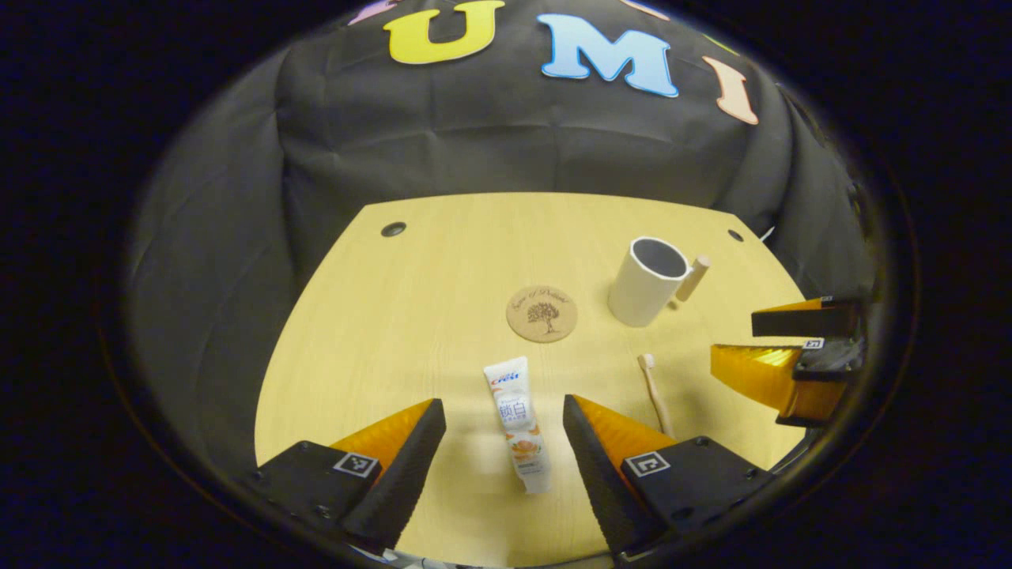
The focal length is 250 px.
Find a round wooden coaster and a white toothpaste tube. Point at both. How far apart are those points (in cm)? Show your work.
Round wooden coaster: at (542, 307), depth ≈ 35.2 cm
White toothpaste tube: at (507, 378), depth ≈ 24.9 cm
Gap across the image ≈ 9.2 cm
Depth gap = 35.2 − 24.9 = 10.3 cm
Distance = √(gap across the image² + depth gap²) = √(9.2² + 10.3²) = 13.8 cm
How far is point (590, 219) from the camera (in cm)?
51.8
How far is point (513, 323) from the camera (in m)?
0.33
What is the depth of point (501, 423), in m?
0.24
